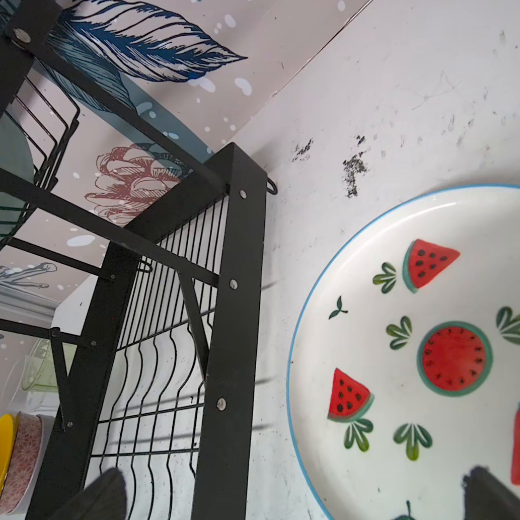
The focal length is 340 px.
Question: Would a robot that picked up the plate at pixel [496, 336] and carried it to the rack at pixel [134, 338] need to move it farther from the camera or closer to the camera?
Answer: farther

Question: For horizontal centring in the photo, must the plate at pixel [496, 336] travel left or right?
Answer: left

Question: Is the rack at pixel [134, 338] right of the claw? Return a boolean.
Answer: false

